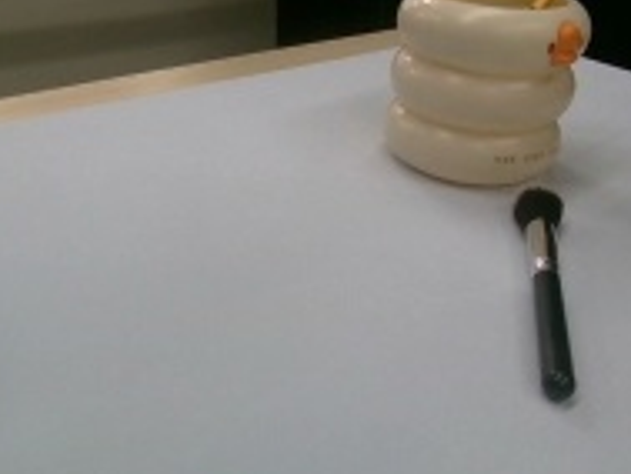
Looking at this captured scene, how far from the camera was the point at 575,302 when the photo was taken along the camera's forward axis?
1.076 feet

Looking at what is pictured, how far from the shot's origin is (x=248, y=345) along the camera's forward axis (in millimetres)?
281

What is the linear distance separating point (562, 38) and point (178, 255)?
22.1 centimetres

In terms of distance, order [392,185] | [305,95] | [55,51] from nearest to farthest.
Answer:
[392,185]
[305,95]
[55,51]

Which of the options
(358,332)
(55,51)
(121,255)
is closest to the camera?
(358,332)

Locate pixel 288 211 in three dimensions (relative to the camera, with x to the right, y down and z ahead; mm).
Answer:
(-15, -13, 377)

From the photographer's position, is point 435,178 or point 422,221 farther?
point 435,178

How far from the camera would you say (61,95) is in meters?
0.550

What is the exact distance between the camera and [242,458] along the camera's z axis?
0.232 meters

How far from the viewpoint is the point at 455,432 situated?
252mm

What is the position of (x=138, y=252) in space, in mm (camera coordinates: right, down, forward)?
(-83, 7, 330)

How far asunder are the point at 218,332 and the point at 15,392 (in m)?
0.080

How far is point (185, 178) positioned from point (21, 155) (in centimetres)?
10.0

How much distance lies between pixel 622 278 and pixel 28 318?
0.870 feet

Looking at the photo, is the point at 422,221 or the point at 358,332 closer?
the point at 358,332

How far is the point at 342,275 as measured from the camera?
0.330 meters

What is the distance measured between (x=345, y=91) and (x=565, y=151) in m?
0.162

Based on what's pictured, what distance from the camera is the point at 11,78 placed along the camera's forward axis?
60.00 inches

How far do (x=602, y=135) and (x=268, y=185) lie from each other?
0.246 metres

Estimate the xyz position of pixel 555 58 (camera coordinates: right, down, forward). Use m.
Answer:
(0.120, -0.091, 0.379)

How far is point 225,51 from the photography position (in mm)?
1883

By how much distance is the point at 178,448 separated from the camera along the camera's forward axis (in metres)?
0.232

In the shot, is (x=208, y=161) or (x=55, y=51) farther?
(x=55, y=51)
